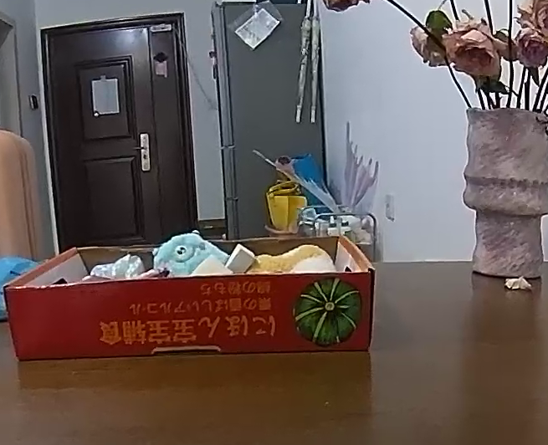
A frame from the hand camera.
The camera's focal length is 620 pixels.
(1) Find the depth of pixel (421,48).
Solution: 3.0 feet
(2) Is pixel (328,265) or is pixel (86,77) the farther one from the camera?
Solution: pixel (86,77)
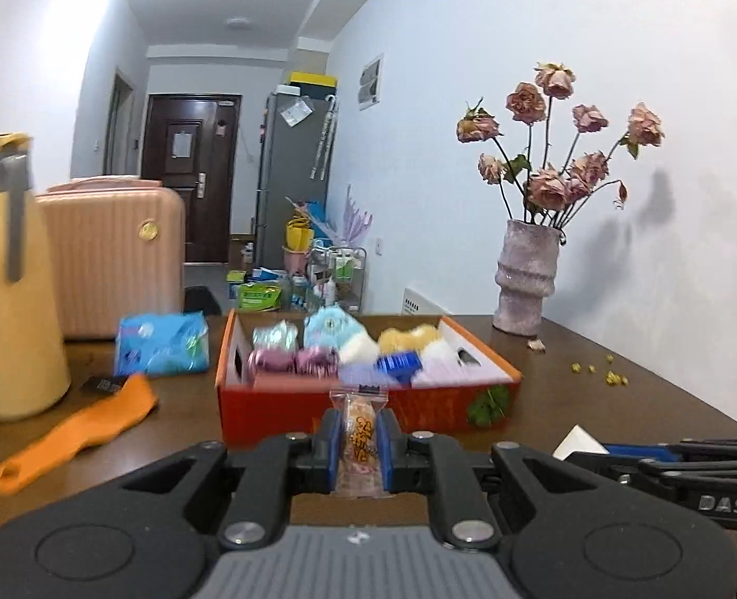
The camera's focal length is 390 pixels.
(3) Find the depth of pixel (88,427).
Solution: 1.0 feet
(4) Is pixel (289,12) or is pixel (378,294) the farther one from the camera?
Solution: pixel (289,12)
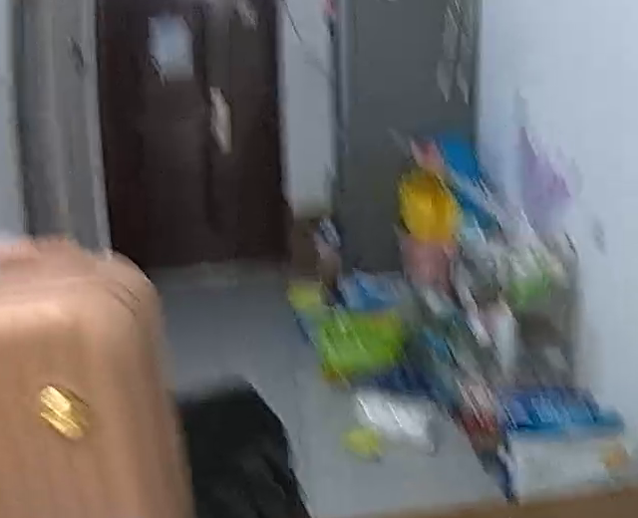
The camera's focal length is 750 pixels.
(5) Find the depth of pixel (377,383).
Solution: 8.9 feet
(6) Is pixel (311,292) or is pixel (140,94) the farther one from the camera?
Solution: pixel (140,94)
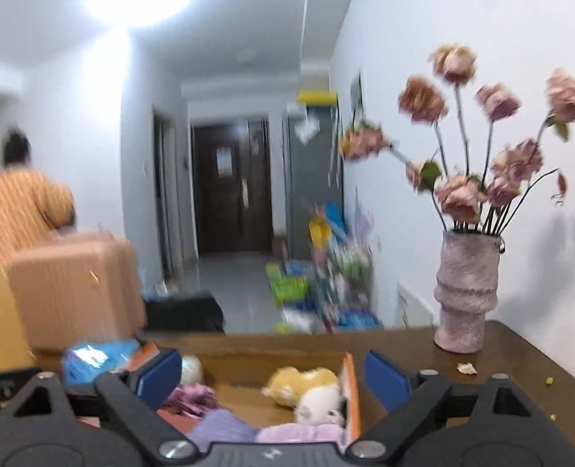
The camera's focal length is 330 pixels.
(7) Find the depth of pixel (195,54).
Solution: 10.8 feet
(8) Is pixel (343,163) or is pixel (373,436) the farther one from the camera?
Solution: pixel (343,163)
